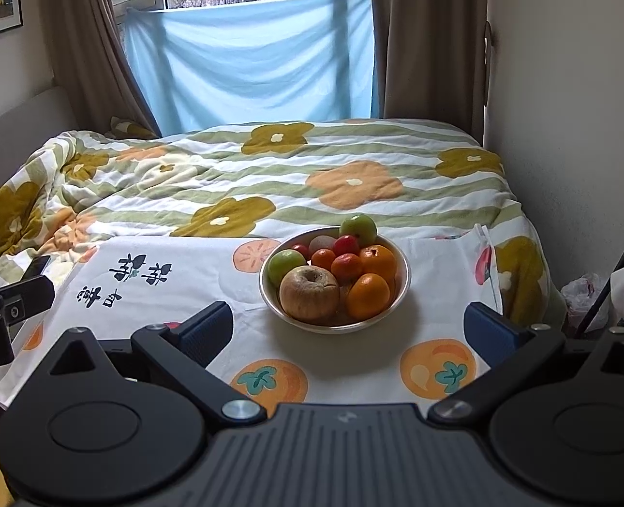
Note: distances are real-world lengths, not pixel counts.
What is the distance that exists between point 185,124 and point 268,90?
0.502 meters

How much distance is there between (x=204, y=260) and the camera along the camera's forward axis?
22.56 inches

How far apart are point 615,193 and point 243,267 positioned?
0.847 m

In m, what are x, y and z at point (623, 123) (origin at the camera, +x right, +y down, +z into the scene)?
(0.709, -0.282, 0.553)

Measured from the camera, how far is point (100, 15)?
126.3 centimetres

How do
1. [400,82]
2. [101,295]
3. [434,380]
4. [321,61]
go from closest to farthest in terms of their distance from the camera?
1. [434,380]
2. [101,295]
3. [400,82]
4. [321,61]

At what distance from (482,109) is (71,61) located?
2122mm

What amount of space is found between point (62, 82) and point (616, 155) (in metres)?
2.377

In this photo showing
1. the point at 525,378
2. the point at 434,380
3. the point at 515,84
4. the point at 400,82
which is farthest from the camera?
the point at 400,82

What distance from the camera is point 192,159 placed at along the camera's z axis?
130.7 cm

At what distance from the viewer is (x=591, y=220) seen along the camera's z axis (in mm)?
749

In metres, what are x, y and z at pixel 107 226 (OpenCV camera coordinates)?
(-0.673, -0.072, 1.043)

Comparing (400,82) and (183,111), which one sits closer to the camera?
(400,82)

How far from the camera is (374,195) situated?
100.8 cm

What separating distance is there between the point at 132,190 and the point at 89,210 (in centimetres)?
18.6

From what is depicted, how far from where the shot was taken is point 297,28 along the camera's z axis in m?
1.464

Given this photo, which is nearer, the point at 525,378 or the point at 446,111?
the point at 525,378

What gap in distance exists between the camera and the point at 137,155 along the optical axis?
133.7cm

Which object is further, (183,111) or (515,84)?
(183,111)

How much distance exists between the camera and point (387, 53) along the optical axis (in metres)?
1.409

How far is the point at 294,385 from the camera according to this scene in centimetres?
38.6

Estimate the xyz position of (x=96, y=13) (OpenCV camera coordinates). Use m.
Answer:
(-1.112, -1.134, 1.251)

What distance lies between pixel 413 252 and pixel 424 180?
585 millimetres
